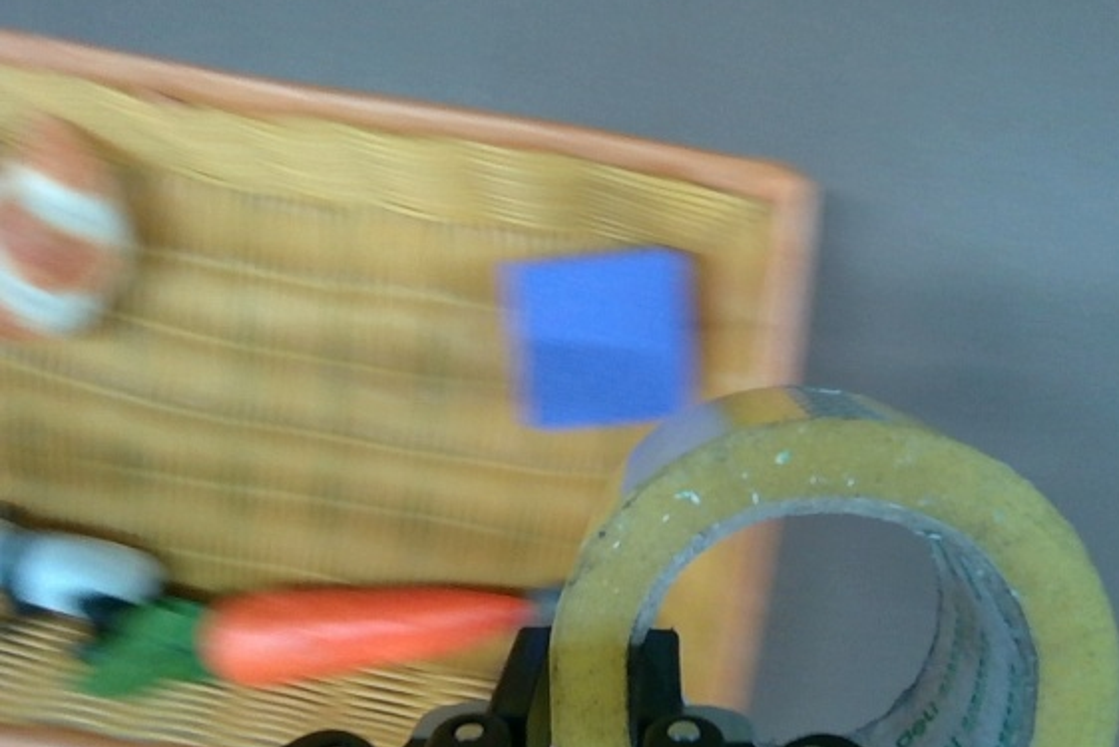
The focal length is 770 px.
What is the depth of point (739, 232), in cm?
28.1
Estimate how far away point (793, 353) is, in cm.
34.3
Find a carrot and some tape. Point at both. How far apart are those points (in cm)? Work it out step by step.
Carrot: at (267, 638), depth: about 34.1 cm
Tape: at (1006, 722), depth: about 15.3 cm
Gap in the image plane: about 24.3 cm
Depth gap = 34.1 - 15.3 = 18.8 cm
Total distance = sqrt(gap in the image plane^2 + depth gap^2) = sqrt(24.3^2 + 18.8^2) = 30.7 cm
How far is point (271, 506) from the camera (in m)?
0.357
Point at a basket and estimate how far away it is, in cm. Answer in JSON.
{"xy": [289, 409], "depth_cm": 34.7}
